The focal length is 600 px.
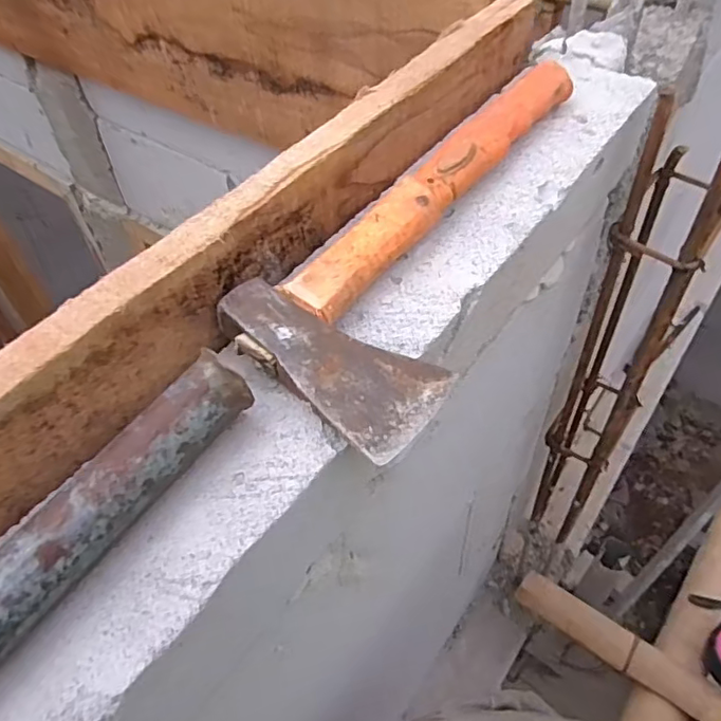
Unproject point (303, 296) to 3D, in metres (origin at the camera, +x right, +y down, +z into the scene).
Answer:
(-0.023, -0.026, 0.239)

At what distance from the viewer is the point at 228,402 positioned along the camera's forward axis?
0.203 m

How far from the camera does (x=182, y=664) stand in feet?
0.626

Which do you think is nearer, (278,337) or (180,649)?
(180,649)

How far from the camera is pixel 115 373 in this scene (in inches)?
8.57

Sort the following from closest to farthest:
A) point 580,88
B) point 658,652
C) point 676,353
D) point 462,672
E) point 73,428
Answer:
point 73,428, point 580,88, point 658,652, point 462,672, point 676,353

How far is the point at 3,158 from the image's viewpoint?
1118mm

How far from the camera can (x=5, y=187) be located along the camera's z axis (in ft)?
6.091

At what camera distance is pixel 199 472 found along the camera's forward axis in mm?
209

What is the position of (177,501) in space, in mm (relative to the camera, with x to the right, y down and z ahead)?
(-62, 48, 202)

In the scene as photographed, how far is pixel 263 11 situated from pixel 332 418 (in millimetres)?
413

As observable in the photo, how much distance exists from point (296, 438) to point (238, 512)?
34 mm

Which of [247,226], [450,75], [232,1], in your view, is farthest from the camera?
[232,1]

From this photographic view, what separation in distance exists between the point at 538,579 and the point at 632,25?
61.2 centimetres

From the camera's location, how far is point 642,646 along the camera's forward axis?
675 millimetres

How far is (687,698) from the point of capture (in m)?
0.637

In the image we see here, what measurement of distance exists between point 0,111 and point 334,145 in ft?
3.420

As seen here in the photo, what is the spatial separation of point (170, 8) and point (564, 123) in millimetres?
403

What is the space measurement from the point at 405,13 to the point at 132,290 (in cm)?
30.4

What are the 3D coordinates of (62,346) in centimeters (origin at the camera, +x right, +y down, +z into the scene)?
(-9.7, -0.5, 19.5)

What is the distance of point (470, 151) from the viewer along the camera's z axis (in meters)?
0.292

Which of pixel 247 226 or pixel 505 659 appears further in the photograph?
pixel 505 659

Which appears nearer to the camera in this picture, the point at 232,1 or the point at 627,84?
the point at 627,84
